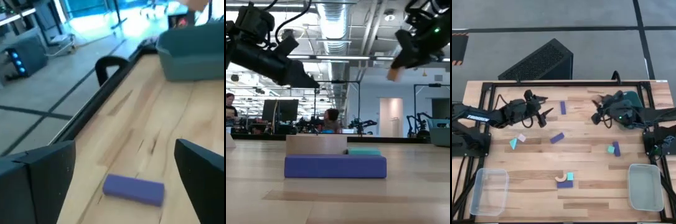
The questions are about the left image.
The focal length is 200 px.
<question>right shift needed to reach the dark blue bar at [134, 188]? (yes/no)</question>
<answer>Yes</answer>
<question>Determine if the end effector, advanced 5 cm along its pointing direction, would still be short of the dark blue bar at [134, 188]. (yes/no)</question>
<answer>Yes</answer>
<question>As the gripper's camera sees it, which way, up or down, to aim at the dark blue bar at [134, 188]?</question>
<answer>Needs to go down.</answer>
